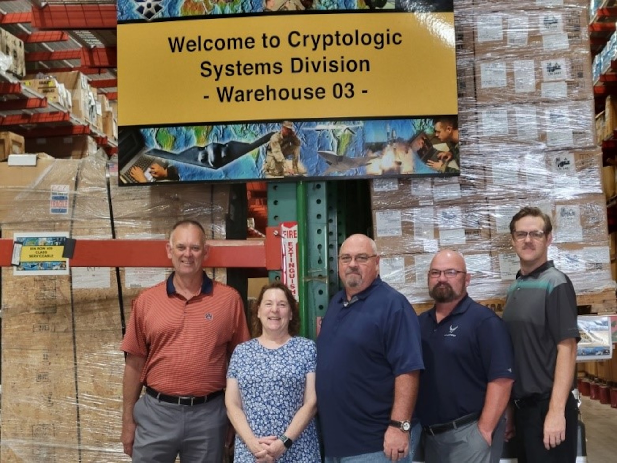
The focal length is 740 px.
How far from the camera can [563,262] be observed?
4.10m

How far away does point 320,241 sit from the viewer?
4.22 metres

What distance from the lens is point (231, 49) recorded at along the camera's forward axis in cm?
418

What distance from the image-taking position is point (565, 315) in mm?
3459

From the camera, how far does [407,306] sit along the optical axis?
11.1ft

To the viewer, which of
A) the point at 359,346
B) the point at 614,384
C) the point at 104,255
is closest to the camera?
the point at 359,346

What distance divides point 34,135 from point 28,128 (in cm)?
15

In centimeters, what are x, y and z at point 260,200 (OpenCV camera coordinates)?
(-74, -48, 1148)

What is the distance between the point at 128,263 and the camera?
4.11 m

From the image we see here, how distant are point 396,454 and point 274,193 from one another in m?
1.67

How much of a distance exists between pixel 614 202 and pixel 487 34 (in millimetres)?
7082

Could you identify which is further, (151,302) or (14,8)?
(14,8)

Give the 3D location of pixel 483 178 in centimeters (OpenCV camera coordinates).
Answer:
(99, -30, 421)

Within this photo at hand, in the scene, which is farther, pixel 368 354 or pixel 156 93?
pixel 156 93

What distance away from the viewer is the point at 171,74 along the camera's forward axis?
4.20m

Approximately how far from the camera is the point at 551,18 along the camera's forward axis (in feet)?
14.0

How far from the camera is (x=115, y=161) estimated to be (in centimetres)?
460

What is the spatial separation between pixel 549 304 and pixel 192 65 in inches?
90.6

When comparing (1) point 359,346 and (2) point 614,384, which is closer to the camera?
(1) point 359,346

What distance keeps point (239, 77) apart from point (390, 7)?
934mm

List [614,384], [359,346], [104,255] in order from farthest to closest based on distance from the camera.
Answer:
[614,384] → [104,255] → [359,346]

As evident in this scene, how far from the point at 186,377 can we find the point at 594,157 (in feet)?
8.29

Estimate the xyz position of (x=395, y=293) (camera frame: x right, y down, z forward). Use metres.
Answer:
(0.40, 0.29, 3.46)
